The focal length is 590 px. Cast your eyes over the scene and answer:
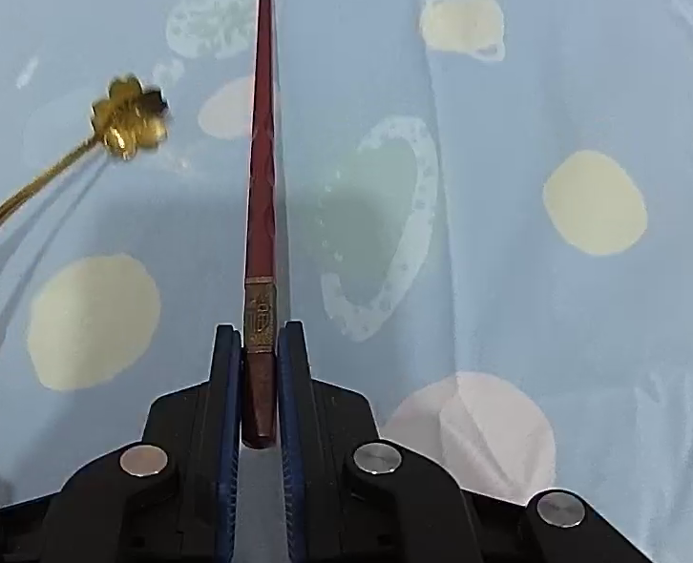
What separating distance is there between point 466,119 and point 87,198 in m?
0.133

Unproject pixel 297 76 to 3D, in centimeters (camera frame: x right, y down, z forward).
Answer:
(-1.7, -7.4, 20.5)

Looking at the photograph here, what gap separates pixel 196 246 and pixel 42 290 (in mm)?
55

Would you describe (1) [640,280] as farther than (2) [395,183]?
No

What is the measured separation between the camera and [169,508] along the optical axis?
7.2cm

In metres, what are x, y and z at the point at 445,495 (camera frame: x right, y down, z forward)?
(0.013, 0.028, 0.073)

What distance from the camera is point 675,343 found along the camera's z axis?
0.146 m

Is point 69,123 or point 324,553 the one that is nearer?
point 324,553

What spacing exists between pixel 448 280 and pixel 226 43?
133 mm

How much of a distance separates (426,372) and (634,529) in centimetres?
7.0

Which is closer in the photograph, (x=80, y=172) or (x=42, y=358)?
(x=42, y=358)

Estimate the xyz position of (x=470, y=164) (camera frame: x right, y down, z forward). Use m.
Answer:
(0.039, -0.035, 0.180)

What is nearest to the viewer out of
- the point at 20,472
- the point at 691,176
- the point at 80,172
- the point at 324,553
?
the point at 324,553

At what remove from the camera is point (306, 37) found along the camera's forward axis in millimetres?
214

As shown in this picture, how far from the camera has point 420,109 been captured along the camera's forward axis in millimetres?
191

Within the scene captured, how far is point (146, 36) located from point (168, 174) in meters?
0.081

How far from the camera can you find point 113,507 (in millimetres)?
66

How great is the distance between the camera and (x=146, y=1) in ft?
0.785

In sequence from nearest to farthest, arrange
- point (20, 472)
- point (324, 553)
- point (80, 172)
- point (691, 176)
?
point (324, 553) < point (20, 472) < point (691, 176) < point (80, 172)

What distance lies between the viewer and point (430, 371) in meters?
0.152

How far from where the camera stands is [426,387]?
151 millimetres

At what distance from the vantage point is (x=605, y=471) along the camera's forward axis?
13.5cm

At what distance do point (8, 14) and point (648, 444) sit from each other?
0.337 meters
